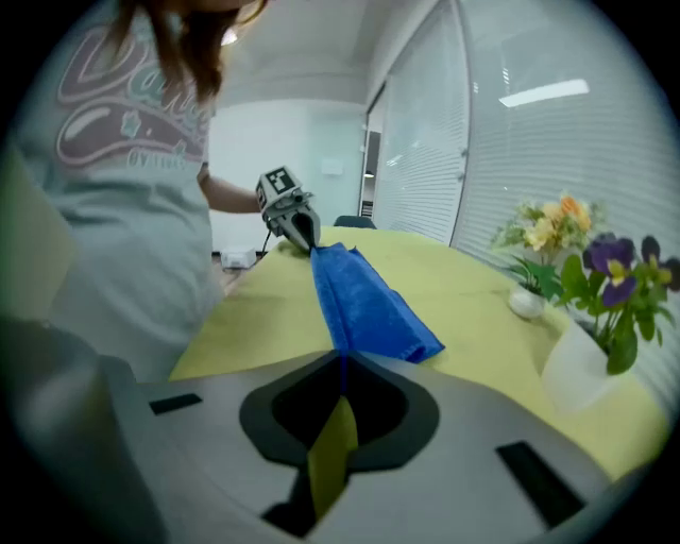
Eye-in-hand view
In this image, the depth of point column 466, row 284 is roughly 253 mm.
In this image, the depth of point column 288, row 260 is roughly 293 mm.
In this image, the depth of point column 320, row 283 is roughly 208 mm.
In this image, the depth of point column 443, row 221 is roughly 592 mm.
In this image, the depth of point column 436, row 182 is roughly 619 mm.
